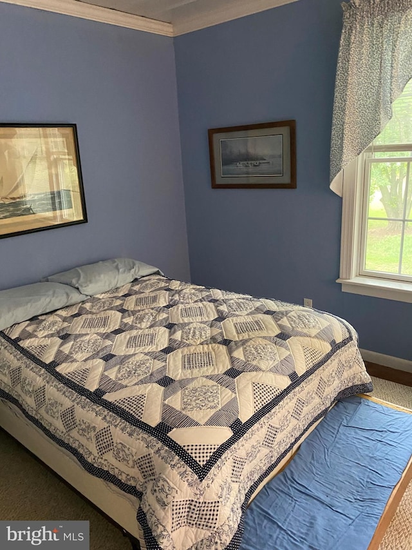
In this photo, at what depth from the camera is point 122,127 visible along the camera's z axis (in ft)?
11.0

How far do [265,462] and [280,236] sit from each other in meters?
2.02

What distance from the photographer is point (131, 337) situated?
218 cm

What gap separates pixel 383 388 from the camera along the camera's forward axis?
2768mm

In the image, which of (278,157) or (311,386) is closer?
(311,386)

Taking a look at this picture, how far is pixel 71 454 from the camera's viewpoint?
173cm

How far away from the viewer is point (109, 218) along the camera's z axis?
3.35 meters

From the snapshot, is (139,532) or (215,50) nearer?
(139,532)

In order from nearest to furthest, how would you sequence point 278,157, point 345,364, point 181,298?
point 345,364
point 181,298
point 278,157

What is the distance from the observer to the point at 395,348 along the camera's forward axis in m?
2.96

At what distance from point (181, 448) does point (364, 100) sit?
223 centimetres

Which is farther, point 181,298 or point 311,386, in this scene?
point 181,298

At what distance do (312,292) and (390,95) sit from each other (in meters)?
1.46

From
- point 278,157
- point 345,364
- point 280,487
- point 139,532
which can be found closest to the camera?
point 139,532

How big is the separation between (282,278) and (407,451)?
1758 mm

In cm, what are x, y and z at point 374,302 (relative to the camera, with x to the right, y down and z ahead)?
(118, 19, 296)

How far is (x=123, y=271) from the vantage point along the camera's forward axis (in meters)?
3.08

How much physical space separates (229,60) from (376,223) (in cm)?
166

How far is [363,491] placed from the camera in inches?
66.0

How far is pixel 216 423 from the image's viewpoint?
4.93ft

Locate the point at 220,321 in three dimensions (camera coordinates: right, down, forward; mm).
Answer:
(78, 251, 2295)

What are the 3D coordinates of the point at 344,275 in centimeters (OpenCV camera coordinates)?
(100, 0, 305)

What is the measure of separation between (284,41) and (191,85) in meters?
0.90
